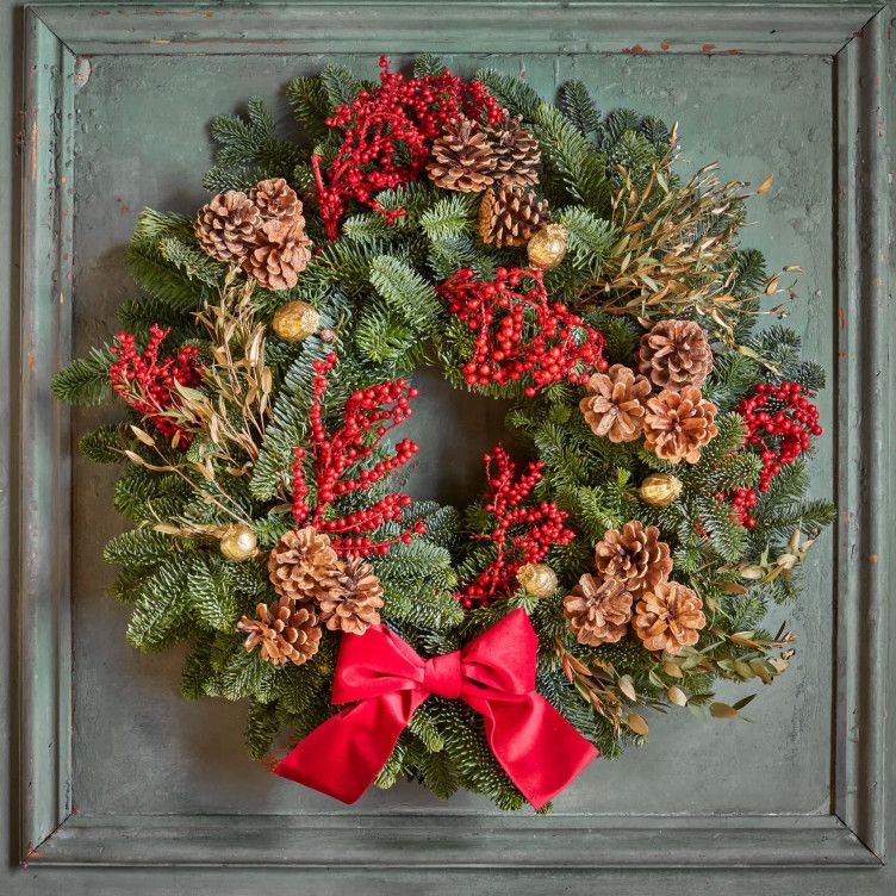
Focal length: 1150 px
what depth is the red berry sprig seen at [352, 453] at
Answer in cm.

85.0 cm

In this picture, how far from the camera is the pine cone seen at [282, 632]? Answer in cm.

83.5 cm

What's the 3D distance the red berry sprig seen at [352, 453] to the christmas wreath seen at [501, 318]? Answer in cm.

15.2 cm

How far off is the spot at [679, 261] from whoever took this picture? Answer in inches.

33.7 in

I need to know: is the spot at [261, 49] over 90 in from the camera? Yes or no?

no

